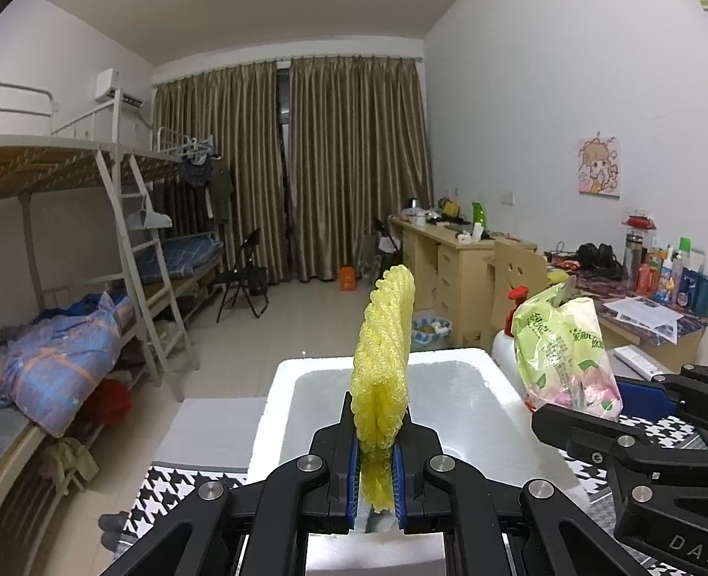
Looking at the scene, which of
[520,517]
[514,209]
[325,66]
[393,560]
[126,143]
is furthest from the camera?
[325,66]

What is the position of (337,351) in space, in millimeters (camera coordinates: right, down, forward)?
(-112, 427, 2153)

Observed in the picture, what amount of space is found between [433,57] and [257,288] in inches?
130.03

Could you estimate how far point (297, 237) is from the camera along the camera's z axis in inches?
145.94

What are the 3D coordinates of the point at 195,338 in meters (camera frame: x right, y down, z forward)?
(-1.331, 0.392, 2.441)

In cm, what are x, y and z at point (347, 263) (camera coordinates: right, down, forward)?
(-8.2, -29.4, 385.4)

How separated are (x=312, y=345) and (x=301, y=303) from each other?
0.929 meters

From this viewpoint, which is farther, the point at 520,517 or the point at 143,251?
the point at 143,251

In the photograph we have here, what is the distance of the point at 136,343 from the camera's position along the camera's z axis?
1.848 m

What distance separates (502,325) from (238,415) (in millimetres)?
1185

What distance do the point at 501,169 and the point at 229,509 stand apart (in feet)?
8.361

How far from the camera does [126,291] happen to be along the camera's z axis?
156.1cm

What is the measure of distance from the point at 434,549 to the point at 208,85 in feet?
14.146

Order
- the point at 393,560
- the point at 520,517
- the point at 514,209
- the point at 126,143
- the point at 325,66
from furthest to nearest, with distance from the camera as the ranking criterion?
1. the point at 325,66
2. the point at 126,143
3. the point at 514,209
4. the point at 393,560
5. the point at 520,517

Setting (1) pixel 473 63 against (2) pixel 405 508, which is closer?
(2) pixel 405 508

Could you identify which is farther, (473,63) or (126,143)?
(126,143)

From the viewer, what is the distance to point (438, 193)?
11.377 ft

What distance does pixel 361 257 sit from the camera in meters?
3.518

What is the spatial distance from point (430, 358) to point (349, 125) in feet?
12.147

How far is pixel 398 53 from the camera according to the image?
3197 millimetres

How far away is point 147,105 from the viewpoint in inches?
114.21

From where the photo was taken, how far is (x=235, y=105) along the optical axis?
3.172 metres

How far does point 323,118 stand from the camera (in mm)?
3341
